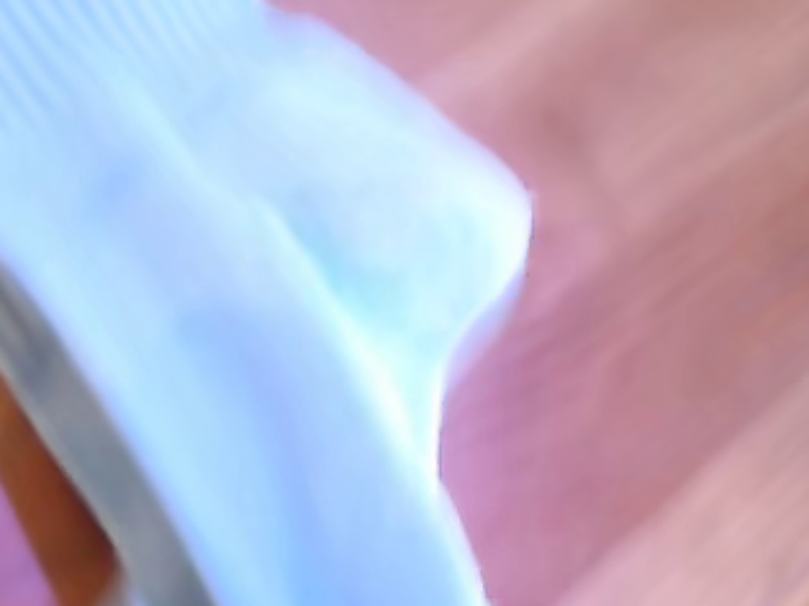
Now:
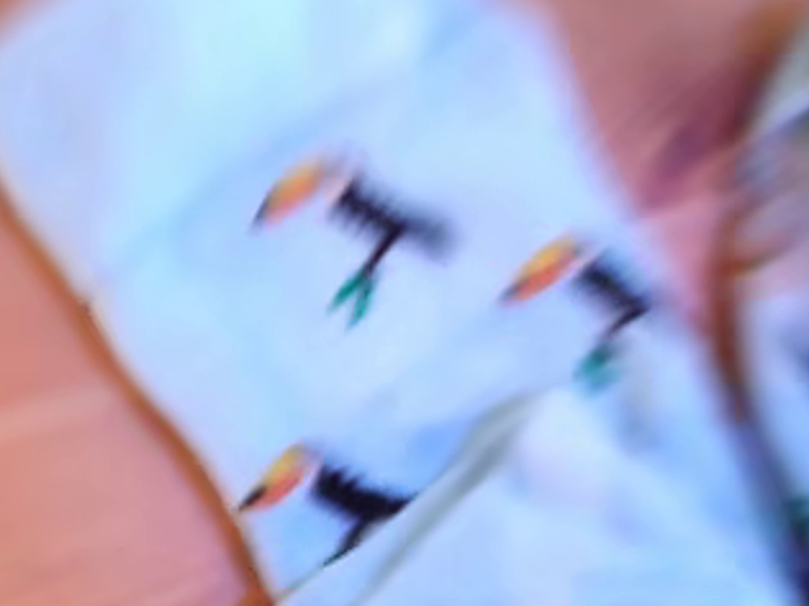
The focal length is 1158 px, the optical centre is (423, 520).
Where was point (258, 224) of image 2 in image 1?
out of view
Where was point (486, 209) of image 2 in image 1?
out of view
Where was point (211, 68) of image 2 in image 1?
out of view
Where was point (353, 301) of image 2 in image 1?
out of view
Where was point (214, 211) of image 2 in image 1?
out of view
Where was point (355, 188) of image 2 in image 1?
out of view
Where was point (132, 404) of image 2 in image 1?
out of view
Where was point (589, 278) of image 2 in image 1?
out of view
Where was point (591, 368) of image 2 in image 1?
out of view
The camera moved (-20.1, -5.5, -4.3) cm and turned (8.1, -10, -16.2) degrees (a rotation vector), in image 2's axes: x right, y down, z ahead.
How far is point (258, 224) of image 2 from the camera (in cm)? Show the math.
In image 1: out of view, so can't triangulate
Depth ~ 17.9 cm
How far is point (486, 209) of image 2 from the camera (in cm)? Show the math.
In image 1: out of view, so can't triangulate
Depth ~ 18.8 cm
